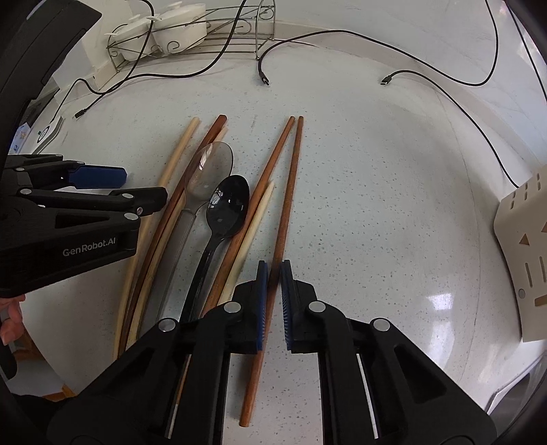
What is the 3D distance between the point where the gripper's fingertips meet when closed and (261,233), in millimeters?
29

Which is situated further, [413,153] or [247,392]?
[413,153]

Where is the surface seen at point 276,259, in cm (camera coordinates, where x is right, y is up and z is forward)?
(0.3, -2.7, 13.2)

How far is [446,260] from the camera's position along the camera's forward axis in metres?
0.130

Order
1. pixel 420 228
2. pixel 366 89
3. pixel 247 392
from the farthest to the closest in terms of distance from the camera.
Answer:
pixel 366 89, pixel 420 228, pixel 247 392

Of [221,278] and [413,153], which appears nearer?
[221,278]

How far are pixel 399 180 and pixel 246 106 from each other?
161mm

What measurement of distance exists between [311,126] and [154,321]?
20.3 cm

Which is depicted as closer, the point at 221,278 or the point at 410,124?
the point at 221,278

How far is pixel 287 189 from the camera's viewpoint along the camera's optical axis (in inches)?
6.00

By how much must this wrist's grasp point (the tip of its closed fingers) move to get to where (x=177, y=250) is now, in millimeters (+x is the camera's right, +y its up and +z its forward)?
(-64, 13, 1)

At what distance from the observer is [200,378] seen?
0.143 ft

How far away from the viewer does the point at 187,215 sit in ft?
0.445

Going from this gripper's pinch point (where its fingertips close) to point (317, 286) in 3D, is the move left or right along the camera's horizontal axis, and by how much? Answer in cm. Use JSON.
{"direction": "right", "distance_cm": 2.8}

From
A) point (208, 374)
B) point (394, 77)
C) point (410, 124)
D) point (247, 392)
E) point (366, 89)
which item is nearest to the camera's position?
point (208, 374)

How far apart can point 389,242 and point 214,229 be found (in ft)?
0.410

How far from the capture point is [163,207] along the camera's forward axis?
147 mm

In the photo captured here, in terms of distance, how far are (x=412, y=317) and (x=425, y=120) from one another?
0.759ft

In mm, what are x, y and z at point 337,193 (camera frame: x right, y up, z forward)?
(49, 17, 153)

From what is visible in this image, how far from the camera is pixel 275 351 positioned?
0.111m

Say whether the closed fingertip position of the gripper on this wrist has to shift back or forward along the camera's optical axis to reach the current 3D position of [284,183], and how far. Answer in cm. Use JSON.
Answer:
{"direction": "forward", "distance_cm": 2.7}

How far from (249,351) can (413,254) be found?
137mm

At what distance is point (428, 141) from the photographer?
18.0 centimetres

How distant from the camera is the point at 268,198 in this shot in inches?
5.78

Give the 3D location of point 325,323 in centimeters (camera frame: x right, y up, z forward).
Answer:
(2.0, -3.9, 6.8)

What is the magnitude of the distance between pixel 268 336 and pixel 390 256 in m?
0.101

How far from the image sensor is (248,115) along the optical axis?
186mm
